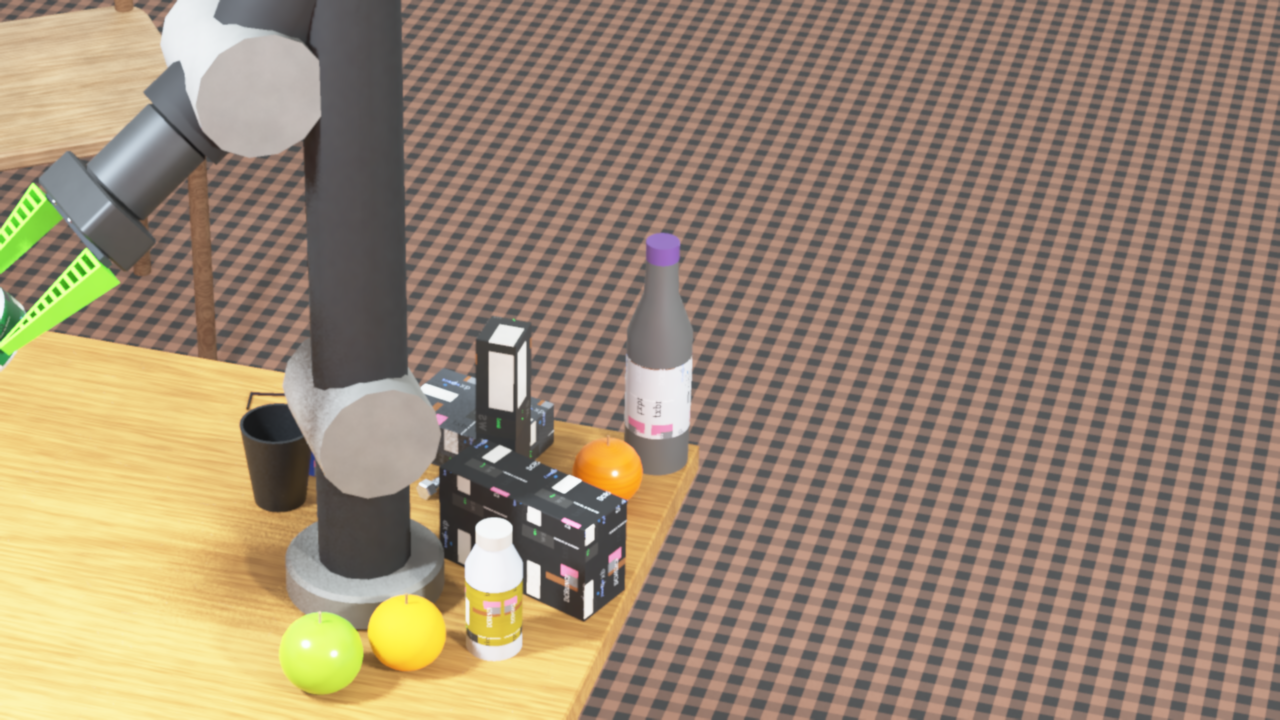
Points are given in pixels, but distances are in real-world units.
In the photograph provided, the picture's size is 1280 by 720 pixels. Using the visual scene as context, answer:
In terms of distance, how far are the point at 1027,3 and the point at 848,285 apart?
115.7 centimetres

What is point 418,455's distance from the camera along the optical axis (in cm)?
252.6

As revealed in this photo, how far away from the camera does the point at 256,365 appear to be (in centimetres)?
460.5

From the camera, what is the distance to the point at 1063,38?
18.557ft

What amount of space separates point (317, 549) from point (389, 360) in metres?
0.23

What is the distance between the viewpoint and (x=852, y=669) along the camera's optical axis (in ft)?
13.12

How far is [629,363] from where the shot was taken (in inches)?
108.67

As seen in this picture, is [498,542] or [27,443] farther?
[27,443]

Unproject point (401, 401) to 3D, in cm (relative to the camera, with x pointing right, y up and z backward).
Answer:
(-19.6, -3.4, -249.2)

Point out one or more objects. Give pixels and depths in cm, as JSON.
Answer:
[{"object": "box", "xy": [504, 384], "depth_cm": 265.9}, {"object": "cup", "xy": [276, 457], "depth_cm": 269.6}]

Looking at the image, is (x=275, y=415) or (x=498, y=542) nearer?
(x=498, y=542)

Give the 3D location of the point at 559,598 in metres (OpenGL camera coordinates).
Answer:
(-0.069, -0.205, -2.613)

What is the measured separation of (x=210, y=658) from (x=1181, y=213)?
2879mm

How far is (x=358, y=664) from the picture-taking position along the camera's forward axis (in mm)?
2500

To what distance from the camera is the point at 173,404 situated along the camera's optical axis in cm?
288.6

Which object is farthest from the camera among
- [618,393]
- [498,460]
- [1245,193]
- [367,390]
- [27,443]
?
[1245,193]

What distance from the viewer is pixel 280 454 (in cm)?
269.5

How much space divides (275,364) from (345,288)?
218.9 cm
